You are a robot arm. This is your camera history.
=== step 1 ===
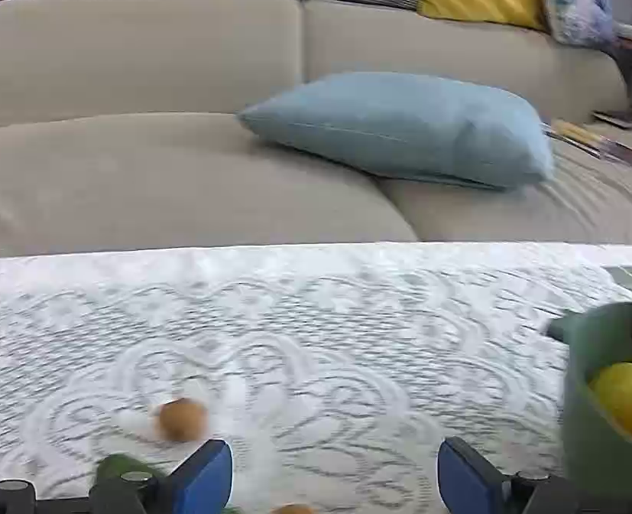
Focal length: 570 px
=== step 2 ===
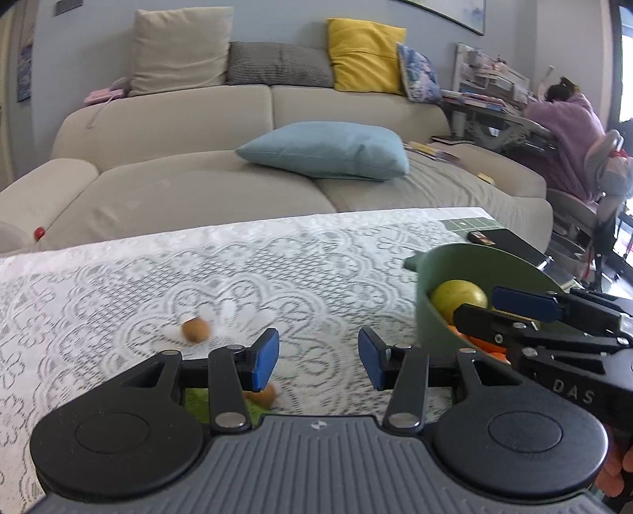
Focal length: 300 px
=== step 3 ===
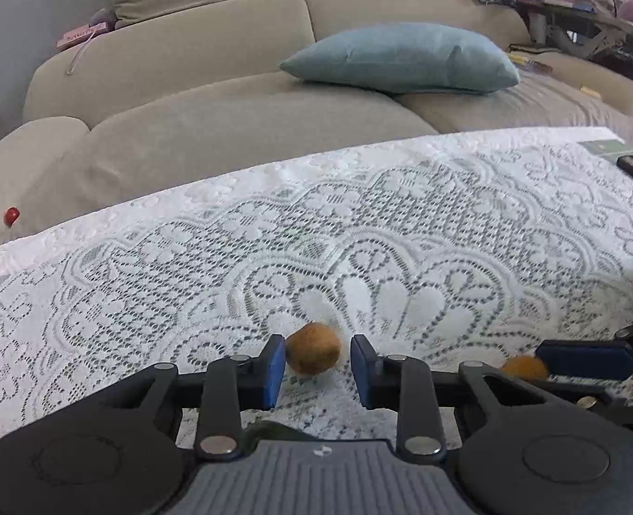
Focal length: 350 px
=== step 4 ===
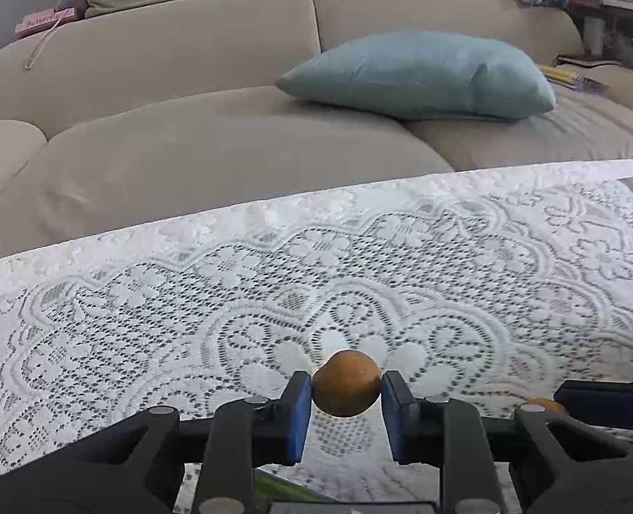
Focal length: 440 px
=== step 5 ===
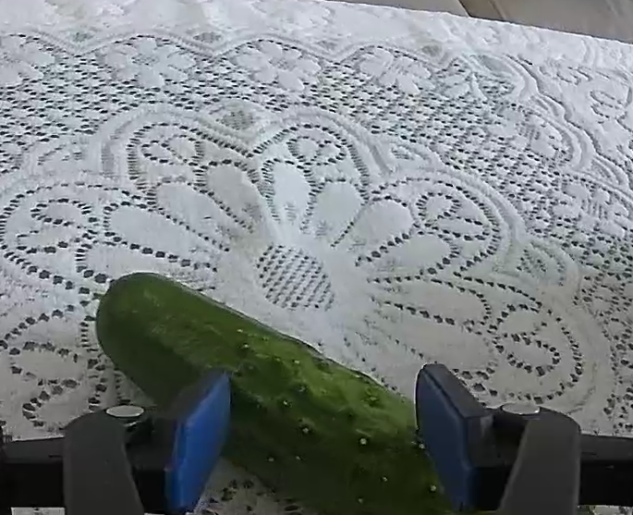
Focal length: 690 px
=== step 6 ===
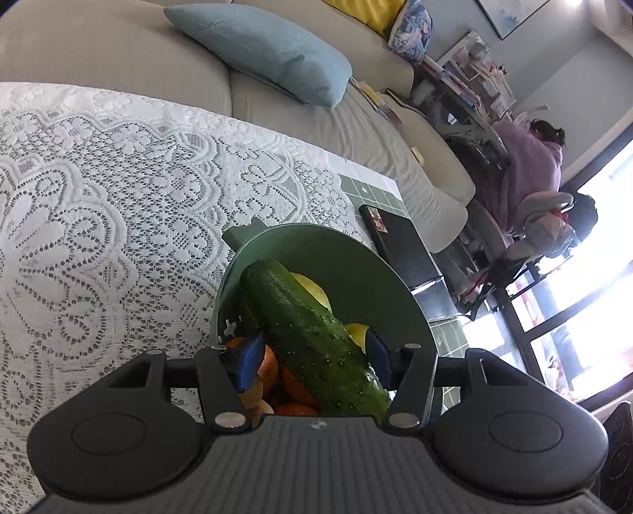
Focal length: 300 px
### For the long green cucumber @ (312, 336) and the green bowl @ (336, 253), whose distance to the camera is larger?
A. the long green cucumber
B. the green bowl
B

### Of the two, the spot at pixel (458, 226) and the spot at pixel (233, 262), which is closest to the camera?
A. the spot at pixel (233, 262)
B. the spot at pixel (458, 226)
A

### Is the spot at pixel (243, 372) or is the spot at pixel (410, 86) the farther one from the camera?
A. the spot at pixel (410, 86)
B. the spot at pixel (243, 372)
A

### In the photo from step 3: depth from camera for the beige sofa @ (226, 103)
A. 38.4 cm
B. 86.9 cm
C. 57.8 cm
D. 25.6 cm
C

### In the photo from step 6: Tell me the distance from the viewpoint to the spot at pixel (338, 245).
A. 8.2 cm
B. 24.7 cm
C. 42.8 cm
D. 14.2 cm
B

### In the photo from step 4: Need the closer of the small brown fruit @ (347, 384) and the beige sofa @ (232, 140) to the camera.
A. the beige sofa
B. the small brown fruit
B

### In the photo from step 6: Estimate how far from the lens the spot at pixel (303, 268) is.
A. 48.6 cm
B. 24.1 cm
B

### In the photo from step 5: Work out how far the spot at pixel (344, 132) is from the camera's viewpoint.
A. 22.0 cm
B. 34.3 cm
B

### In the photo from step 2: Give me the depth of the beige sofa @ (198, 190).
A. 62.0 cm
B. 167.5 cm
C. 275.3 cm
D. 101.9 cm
A

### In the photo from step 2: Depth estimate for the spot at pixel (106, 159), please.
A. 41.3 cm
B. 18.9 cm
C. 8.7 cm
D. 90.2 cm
D

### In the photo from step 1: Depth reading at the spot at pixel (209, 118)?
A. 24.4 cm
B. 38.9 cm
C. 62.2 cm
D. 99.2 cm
D

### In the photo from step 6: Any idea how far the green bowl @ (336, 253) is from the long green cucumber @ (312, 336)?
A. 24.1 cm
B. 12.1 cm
B

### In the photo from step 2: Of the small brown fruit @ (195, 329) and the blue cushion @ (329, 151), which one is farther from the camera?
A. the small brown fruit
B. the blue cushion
B

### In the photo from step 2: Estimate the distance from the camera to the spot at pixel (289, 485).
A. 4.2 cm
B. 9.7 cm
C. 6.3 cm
A

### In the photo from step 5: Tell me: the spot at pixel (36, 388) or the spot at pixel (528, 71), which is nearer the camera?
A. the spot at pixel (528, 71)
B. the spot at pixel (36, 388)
B

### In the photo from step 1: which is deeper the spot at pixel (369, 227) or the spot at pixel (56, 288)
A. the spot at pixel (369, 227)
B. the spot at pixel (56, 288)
A

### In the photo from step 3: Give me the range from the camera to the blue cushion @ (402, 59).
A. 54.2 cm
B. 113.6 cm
A

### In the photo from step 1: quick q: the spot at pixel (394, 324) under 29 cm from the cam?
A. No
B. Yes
A

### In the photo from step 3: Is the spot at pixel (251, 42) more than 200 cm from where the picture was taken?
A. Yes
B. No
B

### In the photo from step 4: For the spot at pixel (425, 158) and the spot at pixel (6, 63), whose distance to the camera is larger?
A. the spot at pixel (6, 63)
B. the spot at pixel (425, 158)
A

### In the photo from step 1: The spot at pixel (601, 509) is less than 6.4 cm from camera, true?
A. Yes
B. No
B

